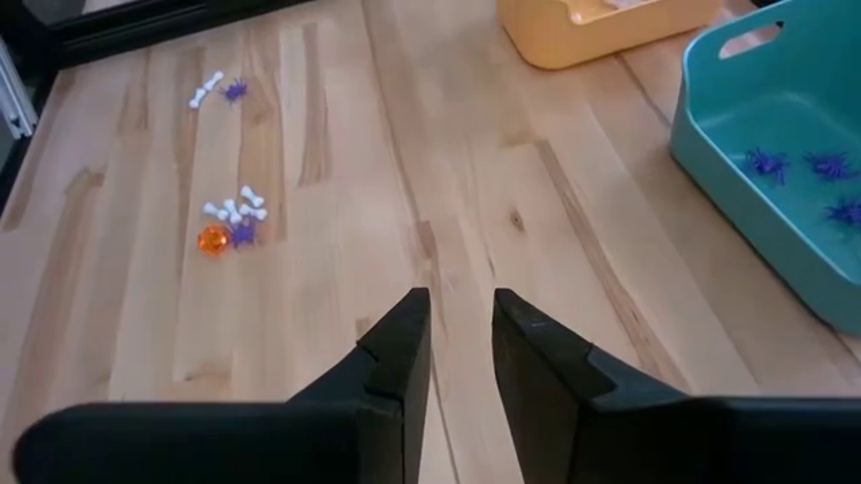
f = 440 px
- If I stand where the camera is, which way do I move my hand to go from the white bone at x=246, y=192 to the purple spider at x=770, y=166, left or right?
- Right
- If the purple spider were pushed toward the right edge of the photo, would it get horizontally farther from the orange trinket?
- Yes
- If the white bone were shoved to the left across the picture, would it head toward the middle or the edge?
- The edge
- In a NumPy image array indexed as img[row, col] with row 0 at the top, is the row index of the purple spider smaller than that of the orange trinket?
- Yes
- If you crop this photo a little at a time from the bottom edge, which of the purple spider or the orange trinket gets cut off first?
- The orange trinket
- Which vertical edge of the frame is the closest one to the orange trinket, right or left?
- Left
